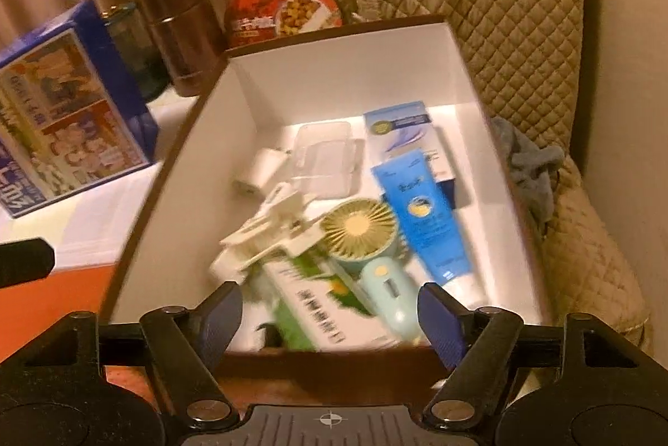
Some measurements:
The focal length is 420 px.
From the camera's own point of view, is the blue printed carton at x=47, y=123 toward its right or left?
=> left
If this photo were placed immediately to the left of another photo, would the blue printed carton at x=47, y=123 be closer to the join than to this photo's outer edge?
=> no
